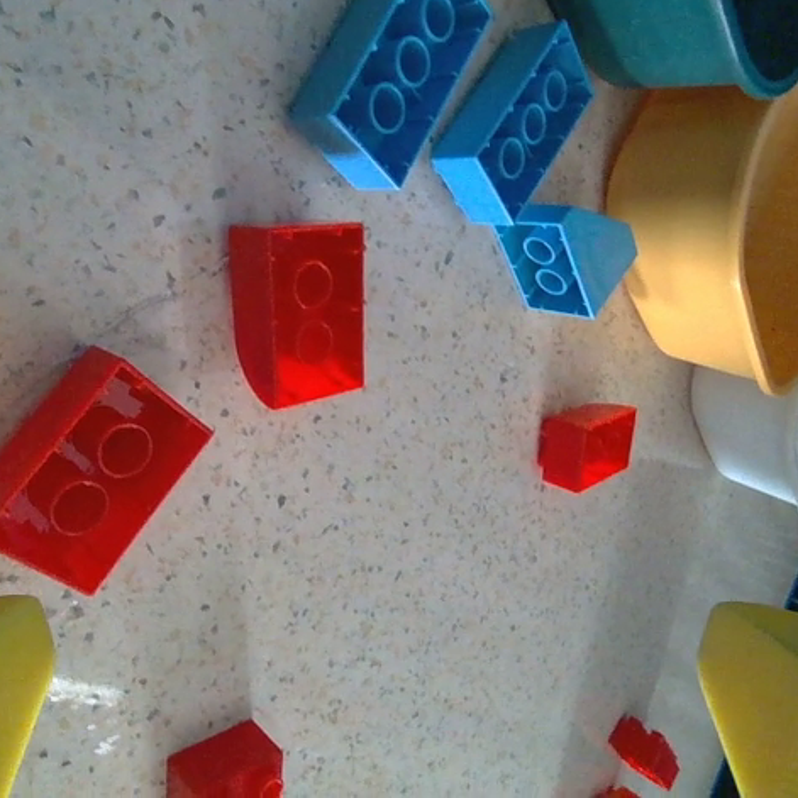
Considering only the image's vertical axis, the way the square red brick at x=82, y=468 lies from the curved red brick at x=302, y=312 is down.
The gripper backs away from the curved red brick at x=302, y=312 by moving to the right.
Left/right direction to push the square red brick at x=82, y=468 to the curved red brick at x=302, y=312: right.
